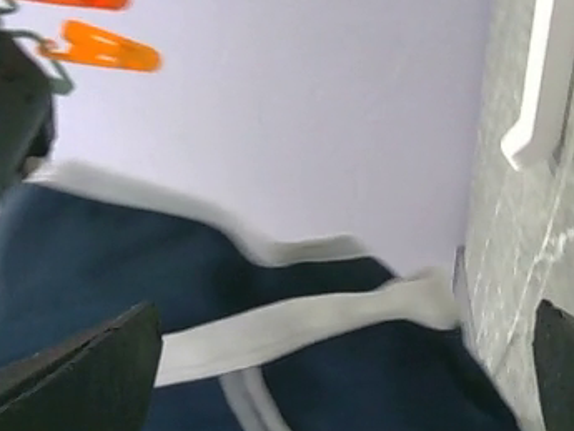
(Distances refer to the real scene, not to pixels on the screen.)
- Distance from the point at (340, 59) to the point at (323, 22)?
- Straight line: 0.045 metres.
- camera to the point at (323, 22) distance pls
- It's about 0.736 metres away.
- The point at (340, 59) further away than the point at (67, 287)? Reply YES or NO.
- YES
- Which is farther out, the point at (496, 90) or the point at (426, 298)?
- The more distant is the point at (496, 90).
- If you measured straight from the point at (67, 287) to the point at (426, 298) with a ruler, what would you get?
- Close to 0.091 metres.
